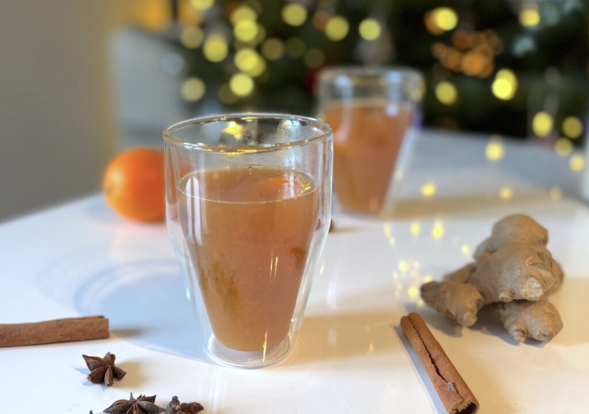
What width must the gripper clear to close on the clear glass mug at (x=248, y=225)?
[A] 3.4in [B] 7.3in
A
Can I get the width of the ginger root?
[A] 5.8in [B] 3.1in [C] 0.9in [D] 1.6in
B
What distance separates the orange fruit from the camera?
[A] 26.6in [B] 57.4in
A
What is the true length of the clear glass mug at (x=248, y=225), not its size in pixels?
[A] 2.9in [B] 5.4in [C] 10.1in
B
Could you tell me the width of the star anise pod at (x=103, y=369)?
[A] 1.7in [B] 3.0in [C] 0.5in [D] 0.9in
D
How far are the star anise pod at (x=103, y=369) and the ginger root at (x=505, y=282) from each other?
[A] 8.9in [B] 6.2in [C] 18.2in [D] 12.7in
A
